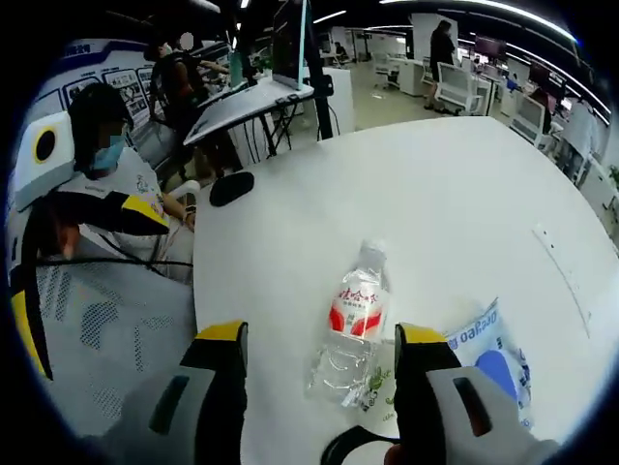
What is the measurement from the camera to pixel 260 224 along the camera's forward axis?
0.32m

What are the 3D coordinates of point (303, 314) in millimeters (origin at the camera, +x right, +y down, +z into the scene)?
(-17, 89, 221)

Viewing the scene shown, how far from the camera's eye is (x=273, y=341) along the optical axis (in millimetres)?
205

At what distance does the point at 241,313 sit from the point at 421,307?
21.5 cm

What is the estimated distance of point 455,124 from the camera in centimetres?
48.1

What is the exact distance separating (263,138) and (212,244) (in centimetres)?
141.6

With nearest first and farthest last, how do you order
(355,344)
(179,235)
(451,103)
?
(355,344) → (179,235) → (451,103)

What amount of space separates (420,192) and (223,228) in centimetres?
34.2

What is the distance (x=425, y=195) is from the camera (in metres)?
0.30

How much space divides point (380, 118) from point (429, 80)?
4.953 ft

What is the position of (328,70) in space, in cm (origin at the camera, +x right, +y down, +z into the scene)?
(9.5, -156.0, 144.8)

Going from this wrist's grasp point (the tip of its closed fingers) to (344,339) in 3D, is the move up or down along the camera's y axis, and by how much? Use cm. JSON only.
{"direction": "down", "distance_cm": 2.8}

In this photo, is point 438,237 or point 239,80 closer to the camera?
point 438,237

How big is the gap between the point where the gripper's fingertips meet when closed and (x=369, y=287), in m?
0.06

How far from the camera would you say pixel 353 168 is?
0.37 meters

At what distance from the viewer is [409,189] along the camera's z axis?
318mm

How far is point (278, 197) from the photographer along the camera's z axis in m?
0.35

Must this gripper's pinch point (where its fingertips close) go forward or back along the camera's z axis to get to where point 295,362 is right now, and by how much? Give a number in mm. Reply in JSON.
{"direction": "forward", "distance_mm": 60}

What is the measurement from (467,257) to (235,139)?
1.78 m

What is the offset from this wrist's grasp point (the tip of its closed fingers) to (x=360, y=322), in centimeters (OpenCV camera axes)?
(2.3, 1.5, 2.8)

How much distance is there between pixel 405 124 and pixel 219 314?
62.1cm

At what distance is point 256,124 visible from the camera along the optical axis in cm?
134.2

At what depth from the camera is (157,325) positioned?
0.19 metres

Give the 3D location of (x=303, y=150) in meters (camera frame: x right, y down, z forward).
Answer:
(-0.035, -0.199, 0.444)

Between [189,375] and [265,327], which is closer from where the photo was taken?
[189,375]

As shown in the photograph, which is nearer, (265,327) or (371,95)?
(265,327)

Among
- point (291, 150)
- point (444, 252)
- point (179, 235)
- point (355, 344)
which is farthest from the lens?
point (179, 235)
